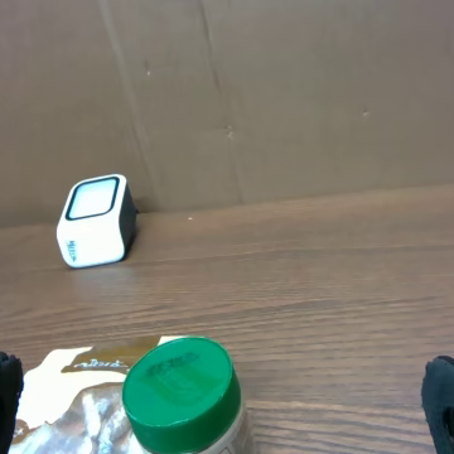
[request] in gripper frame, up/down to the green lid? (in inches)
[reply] It's 4 in down.
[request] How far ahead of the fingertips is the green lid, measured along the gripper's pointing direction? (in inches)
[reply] 4 in more.
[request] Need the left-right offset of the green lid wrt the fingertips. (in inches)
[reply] My estimate is 1 in left.
